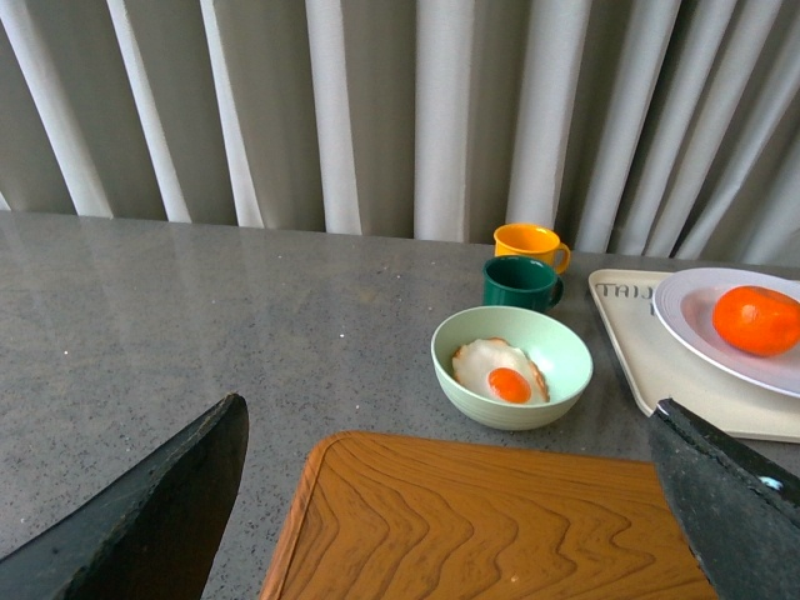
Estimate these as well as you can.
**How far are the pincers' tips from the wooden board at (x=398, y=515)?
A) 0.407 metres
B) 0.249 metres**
B) 0.249 metres

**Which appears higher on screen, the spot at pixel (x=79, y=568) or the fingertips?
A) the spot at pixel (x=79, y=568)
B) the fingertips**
B) the fingertips

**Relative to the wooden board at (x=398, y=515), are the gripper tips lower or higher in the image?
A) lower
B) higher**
B) higher

